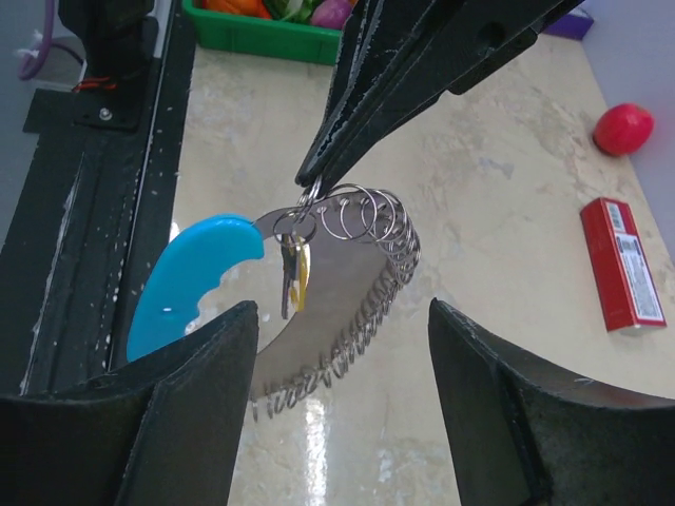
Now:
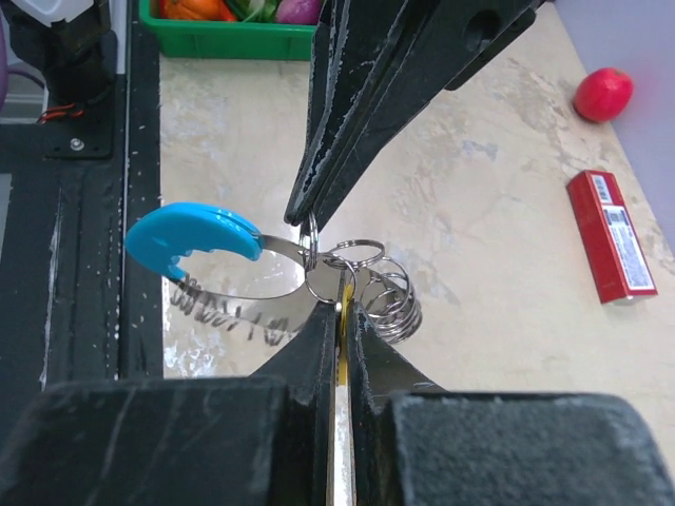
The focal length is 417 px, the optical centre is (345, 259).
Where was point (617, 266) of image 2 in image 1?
[626, 293]
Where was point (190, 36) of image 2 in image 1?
[227, 29]
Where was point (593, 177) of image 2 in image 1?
[607, 205]
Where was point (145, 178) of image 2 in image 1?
[165, 156]
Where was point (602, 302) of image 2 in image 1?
[609, 329]
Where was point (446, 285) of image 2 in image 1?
[450, 292]
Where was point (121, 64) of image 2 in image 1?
[159, 49]
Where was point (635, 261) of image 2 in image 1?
[645, 291]
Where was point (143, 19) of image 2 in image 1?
[185, 8]
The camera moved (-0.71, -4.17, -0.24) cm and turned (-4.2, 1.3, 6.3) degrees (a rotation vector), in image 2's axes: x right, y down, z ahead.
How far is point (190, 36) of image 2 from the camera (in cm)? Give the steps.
Same point in image 1: (227, 29)
Lens distortion: small
Corrected for the turn = (227, 29) rotated by (4.2, -1.3, -6.3) degrees = (184, 1)
Parallax in y = 1 − 36 = -35 px
Pixels from centre = 1 − 259 = -258 px
Depth = (focal length × move down − pixels from centre × move ahead) / parallax = (417 × (-4.17) − (-258) × (-0.24)) / (-35) = (-1738.89 − 61.92) / (-35) = -1800.81 / (-35) = 51.5 cm
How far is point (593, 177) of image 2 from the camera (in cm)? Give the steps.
Same point in image 1: (607, 205)
Lens distortion: small
Corrected for the turn = (607, 205) rotated by (4.2, -1.3, -6.3) degrees = (589, 146)
Parallax in y = 146 − 177 = -31 px
Pixels from centre = 146 − 259 = -113 px
Depth = (focal length × move down − pixels from centre × move ahead) / parallax = (417 × (-4.17) − (-113) × (-0.24)) / (-31) = (-1738.89 − 27.12) / (-31) = -1766.01 / (-31) = 57.0 cm
